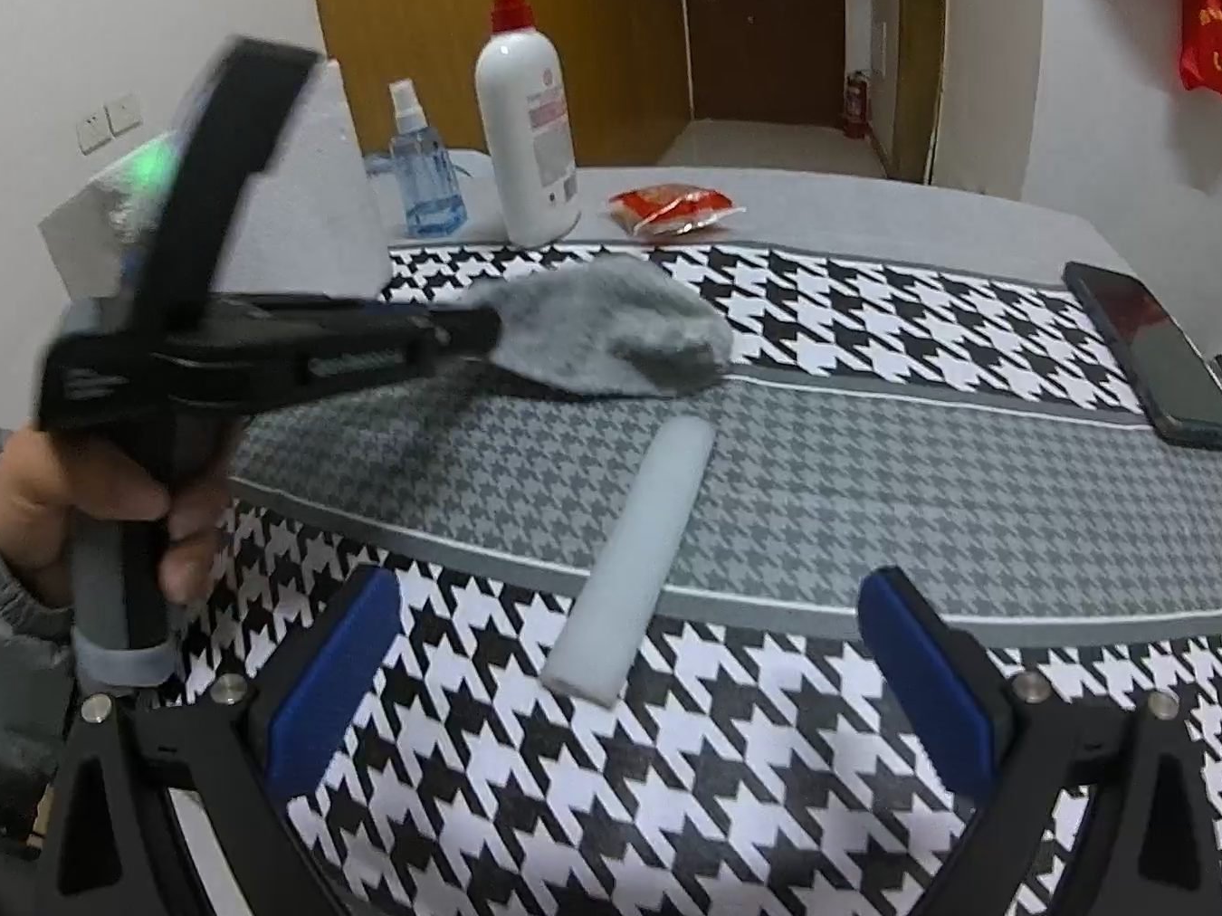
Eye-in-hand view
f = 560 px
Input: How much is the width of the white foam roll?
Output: ~0.022 m
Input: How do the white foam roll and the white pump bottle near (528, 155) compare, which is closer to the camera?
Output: The white foam roll
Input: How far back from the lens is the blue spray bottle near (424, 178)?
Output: ~0.385 m
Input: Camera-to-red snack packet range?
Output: ~0.337 m
